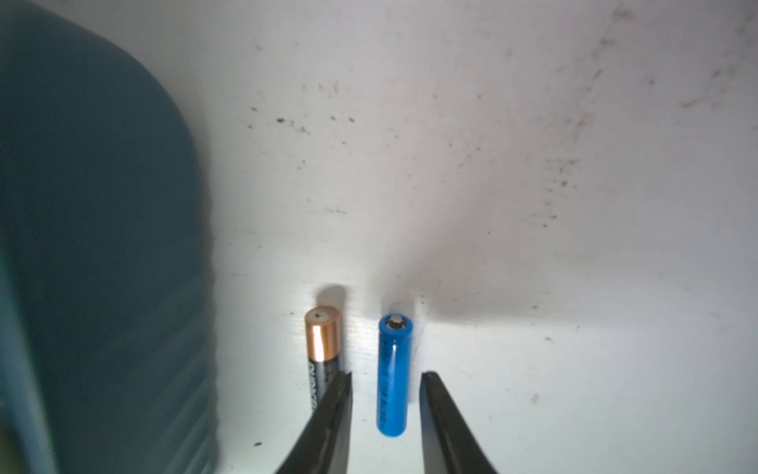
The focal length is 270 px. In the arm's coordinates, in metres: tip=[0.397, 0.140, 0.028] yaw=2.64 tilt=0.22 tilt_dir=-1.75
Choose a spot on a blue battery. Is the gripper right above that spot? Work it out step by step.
Blue battery: at (393, 377)
Where the gripper would land: (382, 367)
Offset right in the picture ≈ 0.005 m
Offset up in the picture ≈ -0.004 m
Picture right, in the arm's axes = (cos(yaw), sin(yaw)) = (cos(2.64), sin(2.64)) = (-0.877, 0.481)
Picture up, in the arm's axes = (-sin(yaw), cos(yaw)) = (-0.481, -0.877)
Move = offset right × picture right + offset up × picture up = 0.005 × (-0.877, 0.481) + (-0.004) × (-0.481, -0.877) = (-0.002, 0.006) m
Target = tip + move = (0.397, 0.140) + (-0.002, 0.006) = (0.395, 0.146) m
Length of the move = √((-0.002)² + 0.006²) = 0.006 m
Lined up (within 0.02 m)? 0.006 < 0.02, so yes
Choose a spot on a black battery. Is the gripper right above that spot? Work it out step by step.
Black battery: at (323, 348)
Where the gripper would land: (382, 367)
Offset right in the picture ≈ -0.023 m
Offset up in the picture ≈ 0.007 m
Picture right, in the arm's axes = (cos(yaw), sin(yaw)) = (cos(2.64), sin(2.64)) = (-0.877, 0.481)
Picture up, in the arm's axes = (-sin(yaw), cos(yaw)) = (-0.481, -0.877)
Move = offset right × picture right + offset up × picture up = -0.023 × (-0.877, 0.481) + 0.007 × (-0.481, -0.877) = (0.017, -0.017) m
Target = tip + move = (0.397, 0.140) + (0.017, -0.017) = (0.414, 0.123) m
Length of the move = √(0.017² + (-0.017)²) = 0.024 m
Lined up (within 0.02 m)? 0.024 ≥ 0.02, so no
